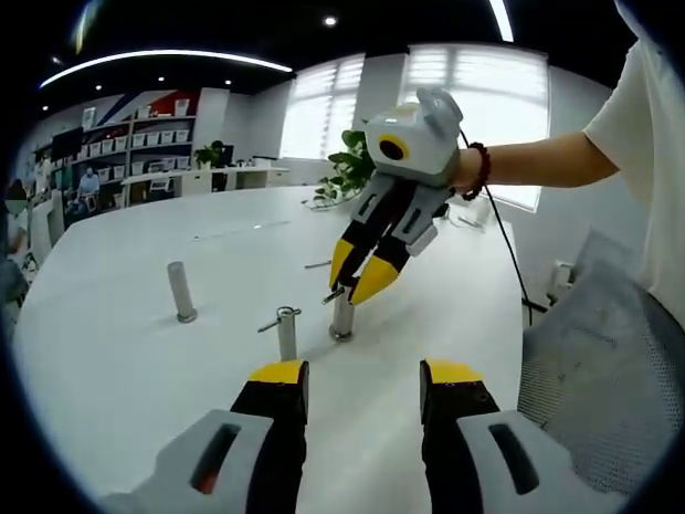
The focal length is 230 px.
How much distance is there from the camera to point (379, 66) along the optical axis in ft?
7.537

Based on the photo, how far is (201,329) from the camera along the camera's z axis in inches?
8.16

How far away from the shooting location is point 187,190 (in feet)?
7.387

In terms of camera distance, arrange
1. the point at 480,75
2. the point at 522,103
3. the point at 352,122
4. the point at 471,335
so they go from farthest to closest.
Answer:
the point at 352,122 > the point at 480,75 > the point at 522,103 > the point at 471,335

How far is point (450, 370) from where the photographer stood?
0.086m

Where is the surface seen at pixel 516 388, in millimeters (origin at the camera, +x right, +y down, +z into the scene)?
(176, 137, 162)

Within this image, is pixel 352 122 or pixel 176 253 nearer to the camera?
pixel 176 253

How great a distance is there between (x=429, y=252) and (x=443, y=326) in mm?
287

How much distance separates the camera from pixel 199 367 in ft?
0.535

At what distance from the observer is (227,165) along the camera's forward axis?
310.5cm

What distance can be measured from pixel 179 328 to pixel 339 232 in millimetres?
432

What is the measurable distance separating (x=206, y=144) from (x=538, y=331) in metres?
5.552

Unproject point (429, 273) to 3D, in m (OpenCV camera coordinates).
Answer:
(0.160, 0.031, 0.410)

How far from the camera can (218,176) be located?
332.4cm

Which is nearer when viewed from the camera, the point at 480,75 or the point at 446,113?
the point at 446,113

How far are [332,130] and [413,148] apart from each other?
11.281 feet

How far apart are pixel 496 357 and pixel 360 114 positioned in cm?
314.6

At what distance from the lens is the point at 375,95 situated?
8.039ft

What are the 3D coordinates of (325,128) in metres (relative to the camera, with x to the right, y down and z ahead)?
(-0.291, -1.945, 3.172)

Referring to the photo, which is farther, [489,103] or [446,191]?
[489,103]

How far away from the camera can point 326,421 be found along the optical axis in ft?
0.465

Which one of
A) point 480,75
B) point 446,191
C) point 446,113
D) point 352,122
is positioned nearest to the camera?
point 446,113

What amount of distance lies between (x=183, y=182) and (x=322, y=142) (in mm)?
2084
